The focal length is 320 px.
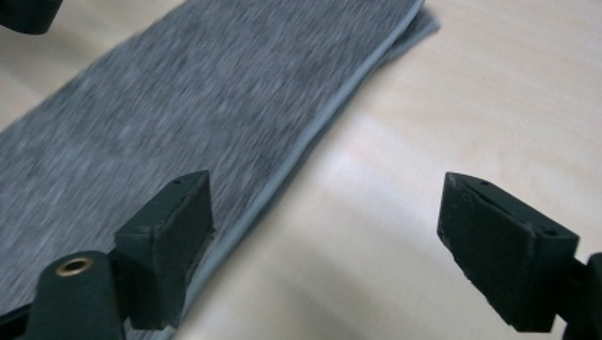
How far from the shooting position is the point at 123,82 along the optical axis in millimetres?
187

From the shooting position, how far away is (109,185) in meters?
0.156

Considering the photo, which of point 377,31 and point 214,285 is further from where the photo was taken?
point 377,31

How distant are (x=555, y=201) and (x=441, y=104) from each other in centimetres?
7.3

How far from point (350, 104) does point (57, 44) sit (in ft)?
0.633

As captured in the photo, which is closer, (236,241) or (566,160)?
(236,241)

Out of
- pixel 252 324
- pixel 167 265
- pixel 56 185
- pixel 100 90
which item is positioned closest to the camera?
pixel 167 265

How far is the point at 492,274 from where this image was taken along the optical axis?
72 mm

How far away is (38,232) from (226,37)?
0.148 metres

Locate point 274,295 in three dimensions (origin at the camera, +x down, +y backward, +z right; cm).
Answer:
(5.3, -13.5, -1.1)

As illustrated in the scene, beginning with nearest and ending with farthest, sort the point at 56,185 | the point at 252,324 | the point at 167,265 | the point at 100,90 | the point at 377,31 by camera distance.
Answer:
the point at 167,265
the point at 252,324
the point at 56,185
the point at 100,90
the point at 377,31

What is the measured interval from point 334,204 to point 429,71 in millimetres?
106

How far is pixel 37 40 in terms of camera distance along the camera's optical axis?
20.6 centimetres

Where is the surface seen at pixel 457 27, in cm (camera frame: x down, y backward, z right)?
(-9.5, -21.0, 10.4)

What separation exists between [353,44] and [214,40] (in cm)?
8.9

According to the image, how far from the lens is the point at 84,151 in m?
0.165

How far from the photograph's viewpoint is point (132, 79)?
18.8cm

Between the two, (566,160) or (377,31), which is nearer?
(566,160)

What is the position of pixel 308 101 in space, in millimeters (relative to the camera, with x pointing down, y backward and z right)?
(-39, -180, 4)

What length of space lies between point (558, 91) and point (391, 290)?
6.18 inches

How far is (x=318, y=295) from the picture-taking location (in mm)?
135

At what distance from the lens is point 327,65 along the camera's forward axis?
193 mm

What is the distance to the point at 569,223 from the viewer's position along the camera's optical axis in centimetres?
15.0
